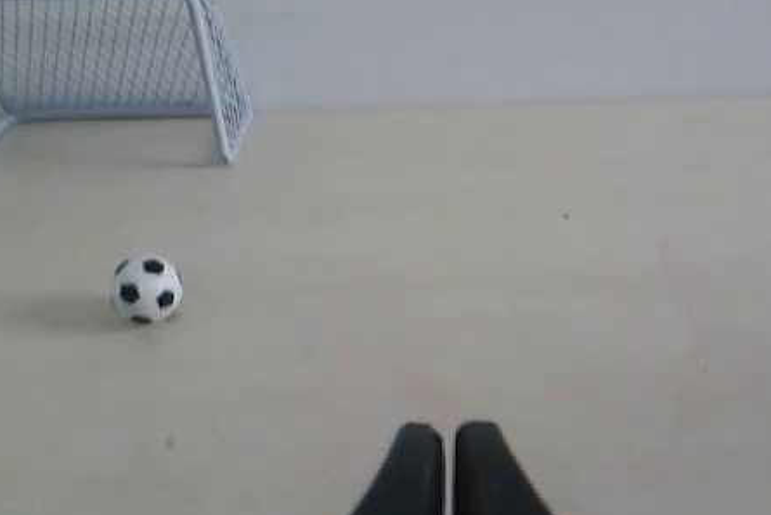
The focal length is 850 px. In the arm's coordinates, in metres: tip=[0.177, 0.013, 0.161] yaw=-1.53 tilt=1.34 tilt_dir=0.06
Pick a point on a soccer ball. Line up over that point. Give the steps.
Soccer ball: pixel (146, 286)
Where the gripper would land: below the image
Gap right in the image ≈ -0.165 m
Gap up in the image ≈ 0.273 m
Image right, in the arm's axes = (cos(yaw), sin(yaw)) = (cos(-1.53), sin(-1.53)) = (0.041, -0.999)
Image up, in the arm's axes = (-sin(yaw), cos(yaw)) = (0.999, 0.041)
Move = gap right × image right + gap up × image up = -0.165 × (0.041, -0.999) + 0.273 × (0.999, 0.041) = (0.266, 0.176) m
Goal = tip + move = (0.177, 0.013) + (0.266, 0.176) = (0.443, 0.189) m
Distance to move = √(0.266² + 0.176²) = 0.319 m
Lined up before the move (within 0.02 m)? 0.319 ≥ 0.02, so no
